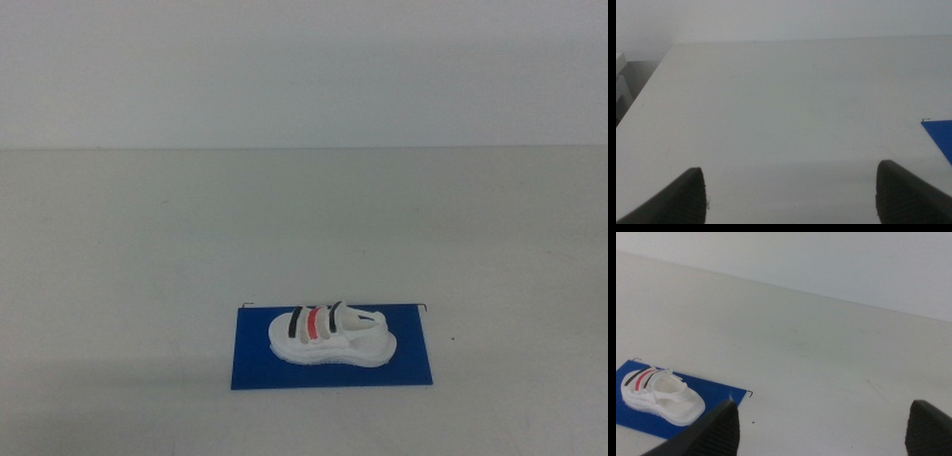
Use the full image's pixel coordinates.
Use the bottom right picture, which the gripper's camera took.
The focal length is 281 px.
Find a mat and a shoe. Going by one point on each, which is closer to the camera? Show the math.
Mat: at (717, 390), depth ~ 40.9 cm
Shoe: at (664, 397), depth ~ 35.2 cm
Depths: 35.2 < 40.9
Closer: shoe
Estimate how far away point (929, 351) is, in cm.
50.9
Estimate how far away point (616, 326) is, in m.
0.50
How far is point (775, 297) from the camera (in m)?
0.60
